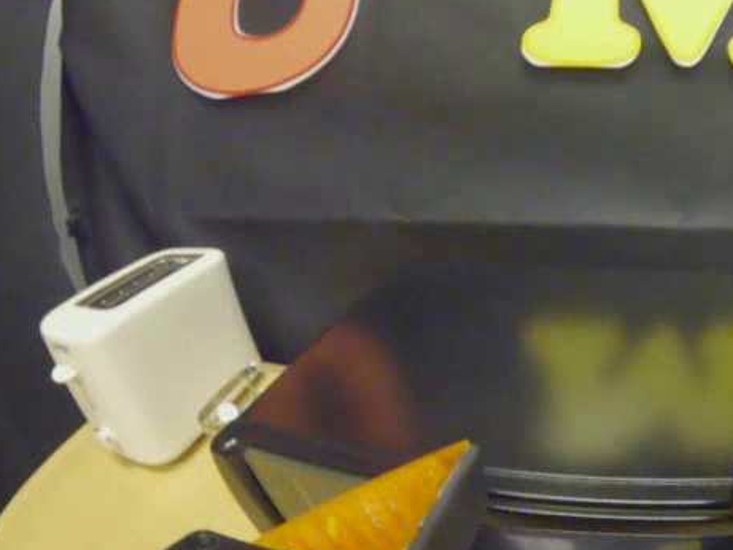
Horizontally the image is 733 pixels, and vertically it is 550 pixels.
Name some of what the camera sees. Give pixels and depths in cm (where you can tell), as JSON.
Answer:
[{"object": "white pop-up toaster", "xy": [147, 353]}, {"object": "black toaster oven", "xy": [617, 377], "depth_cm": 19.5}]

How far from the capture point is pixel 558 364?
21.5cm

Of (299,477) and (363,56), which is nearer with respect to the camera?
(299,477)

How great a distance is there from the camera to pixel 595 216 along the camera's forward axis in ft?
1.476

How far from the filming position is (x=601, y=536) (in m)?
0.133

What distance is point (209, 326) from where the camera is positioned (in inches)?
20.43

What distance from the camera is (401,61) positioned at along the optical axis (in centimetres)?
48.6

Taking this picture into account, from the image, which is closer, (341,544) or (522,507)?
(341,544)

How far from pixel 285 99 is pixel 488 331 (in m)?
0.416

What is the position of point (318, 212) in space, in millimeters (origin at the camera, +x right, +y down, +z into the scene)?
(-56, -76, 563)

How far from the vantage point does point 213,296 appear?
52.9 cm

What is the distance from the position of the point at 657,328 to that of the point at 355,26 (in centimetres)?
46.1

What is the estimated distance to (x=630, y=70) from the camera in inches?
15.73

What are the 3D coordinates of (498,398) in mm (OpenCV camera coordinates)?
(51, 58, 200)

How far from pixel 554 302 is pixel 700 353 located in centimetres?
9.4

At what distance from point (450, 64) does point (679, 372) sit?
0.408 meters

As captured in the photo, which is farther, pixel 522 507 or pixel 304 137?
pixel 304 137

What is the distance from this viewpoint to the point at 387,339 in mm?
265
